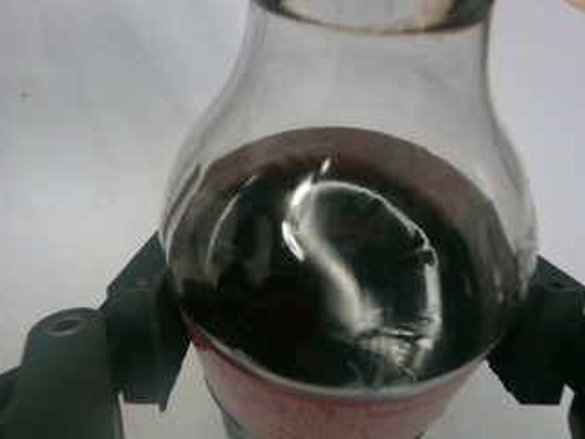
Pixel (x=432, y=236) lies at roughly 70 millimetres from the camera.
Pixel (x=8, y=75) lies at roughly 282 millimetres from the camera.
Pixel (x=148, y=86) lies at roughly 276 millimetres from the camera.
